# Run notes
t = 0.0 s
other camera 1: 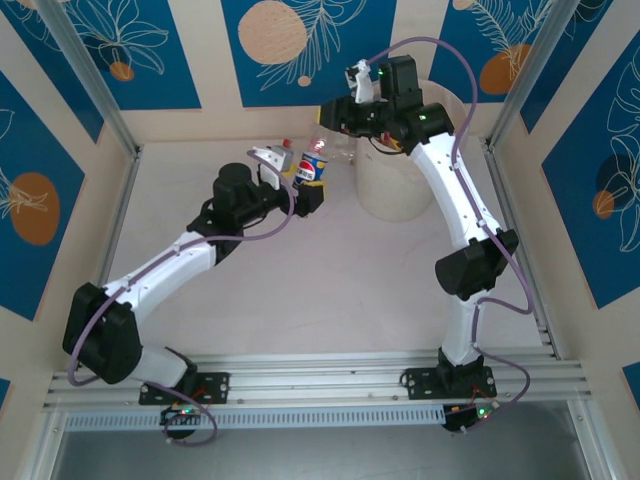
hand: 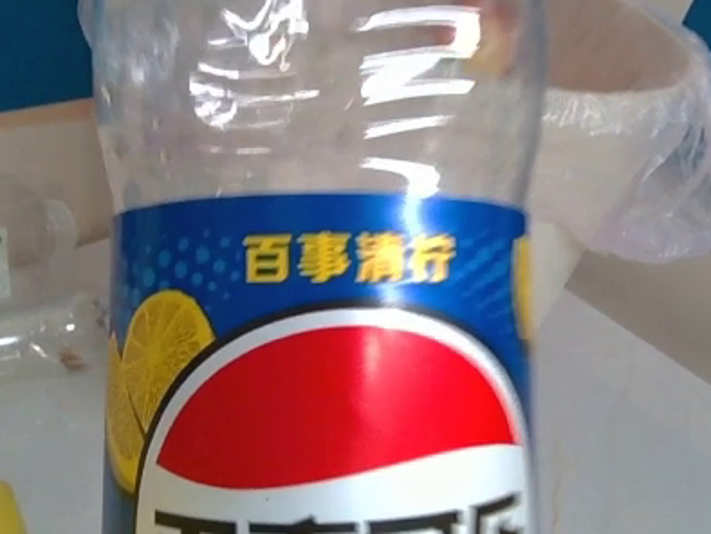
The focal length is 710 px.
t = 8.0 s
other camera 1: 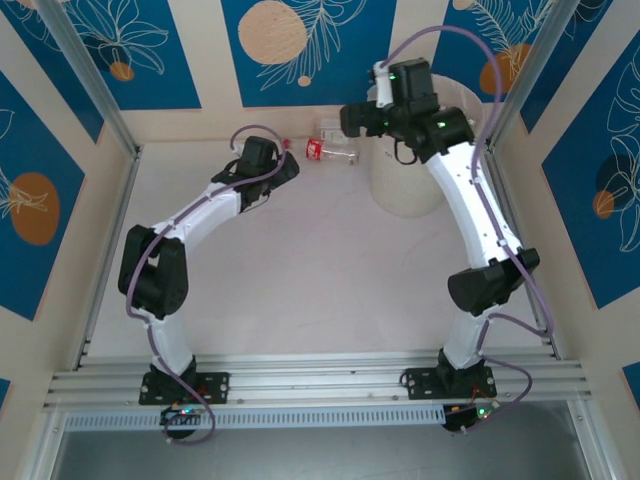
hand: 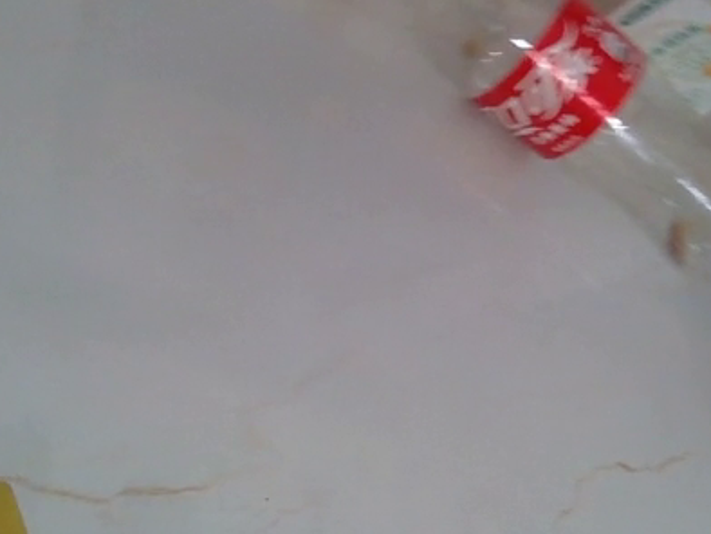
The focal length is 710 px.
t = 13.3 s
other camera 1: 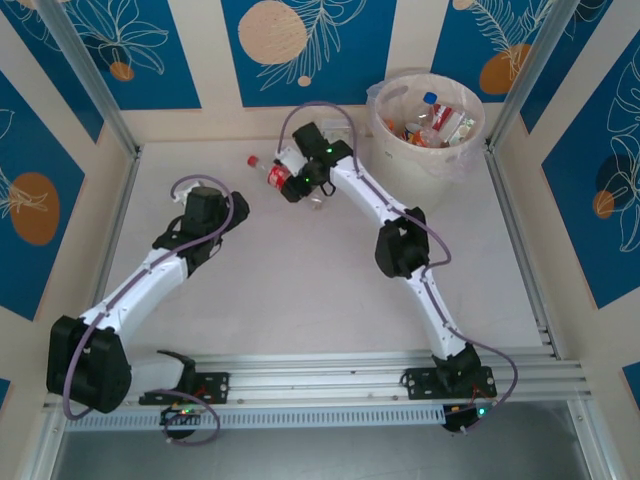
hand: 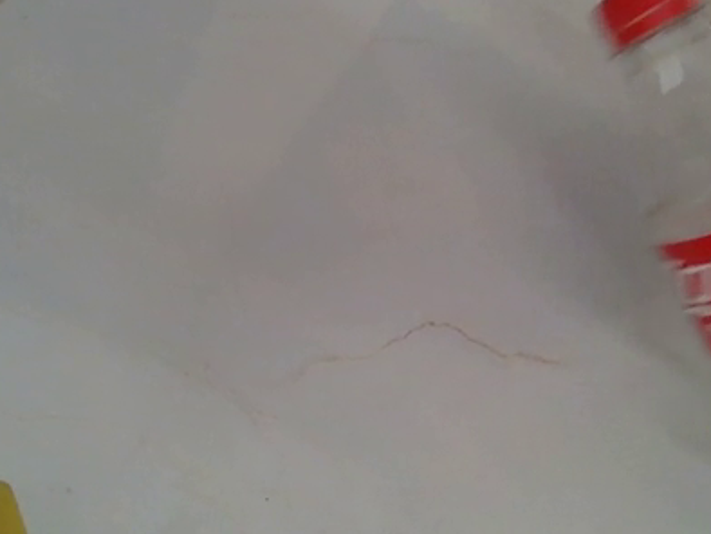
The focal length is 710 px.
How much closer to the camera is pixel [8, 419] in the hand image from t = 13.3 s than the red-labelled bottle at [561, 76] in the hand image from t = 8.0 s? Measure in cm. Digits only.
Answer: 5.2
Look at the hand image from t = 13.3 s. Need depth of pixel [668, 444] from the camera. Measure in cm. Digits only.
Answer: 33.2
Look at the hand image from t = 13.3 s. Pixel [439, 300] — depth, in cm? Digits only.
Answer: 30.6
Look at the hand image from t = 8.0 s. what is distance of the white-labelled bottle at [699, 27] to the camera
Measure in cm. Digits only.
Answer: 31.5
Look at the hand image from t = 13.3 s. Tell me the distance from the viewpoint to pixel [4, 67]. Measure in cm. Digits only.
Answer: 26.1
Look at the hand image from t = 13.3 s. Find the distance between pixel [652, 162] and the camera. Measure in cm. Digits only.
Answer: 39.0
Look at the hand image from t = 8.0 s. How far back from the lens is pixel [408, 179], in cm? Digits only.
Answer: 30.0
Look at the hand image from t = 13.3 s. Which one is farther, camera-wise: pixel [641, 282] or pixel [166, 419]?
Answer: pixel [641, 282]
